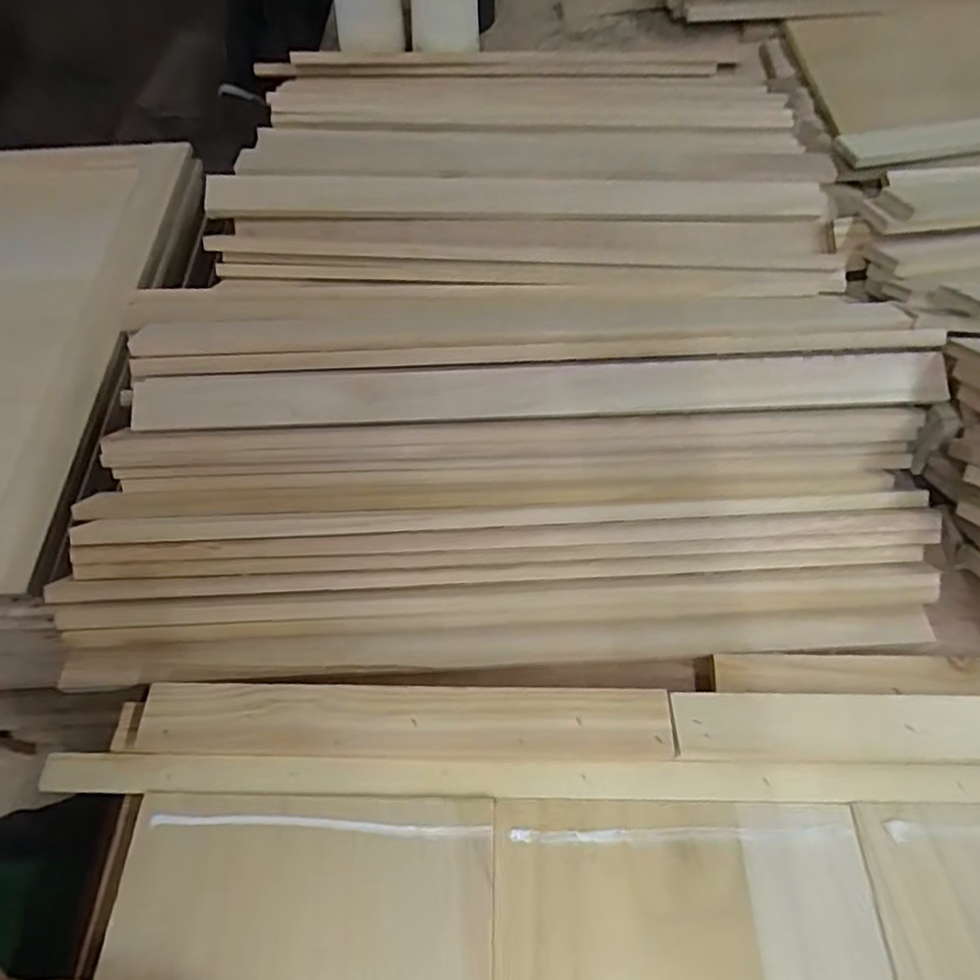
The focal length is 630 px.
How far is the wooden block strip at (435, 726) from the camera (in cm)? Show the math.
Edge pixels: (139, 719), (673, 726)
True span ≈ 23.6 cm
Span in pixels = √((673 - 139)² + (726 - 719)²) = 534 px
Depth = focal length × true span / span in pixels = 630 × 23.6 / 534 = 27.8 cm
